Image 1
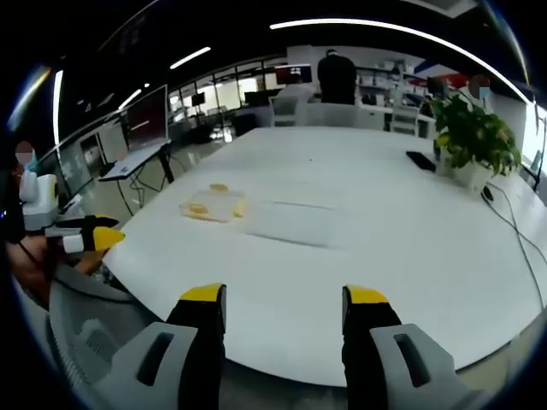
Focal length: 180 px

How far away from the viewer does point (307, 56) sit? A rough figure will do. 4.0 meters
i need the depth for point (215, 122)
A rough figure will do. 4.6 meters
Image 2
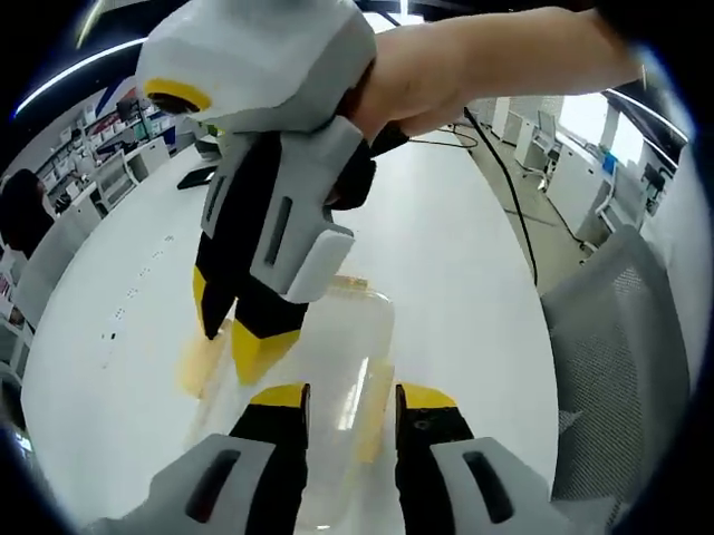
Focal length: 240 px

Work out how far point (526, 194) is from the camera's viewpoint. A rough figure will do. 2.1 meters
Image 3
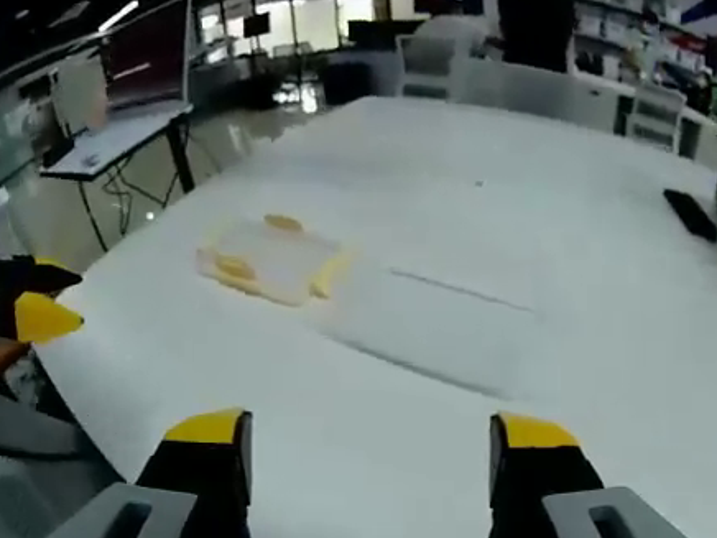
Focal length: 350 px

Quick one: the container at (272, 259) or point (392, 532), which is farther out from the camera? The container at (272, 259)
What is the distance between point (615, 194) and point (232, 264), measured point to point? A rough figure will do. 0.6 meters
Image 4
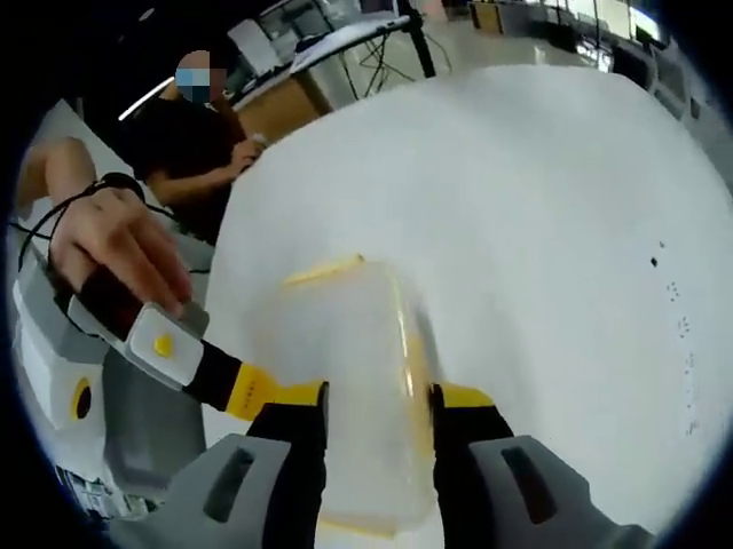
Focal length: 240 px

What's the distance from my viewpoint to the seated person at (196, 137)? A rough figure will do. 0.5 meters
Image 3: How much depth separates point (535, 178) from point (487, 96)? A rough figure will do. 0.5 meters
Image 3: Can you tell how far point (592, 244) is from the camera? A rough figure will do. 0.4 meters
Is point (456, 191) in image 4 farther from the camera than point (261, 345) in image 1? Yes
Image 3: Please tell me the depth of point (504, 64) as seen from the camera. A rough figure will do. 0.9 meters
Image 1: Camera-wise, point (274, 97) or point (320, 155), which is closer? Point (320, 155)
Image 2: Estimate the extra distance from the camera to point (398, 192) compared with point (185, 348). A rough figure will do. 0.2 meters
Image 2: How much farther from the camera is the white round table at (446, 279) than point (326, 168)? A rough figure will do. 0.2 meters
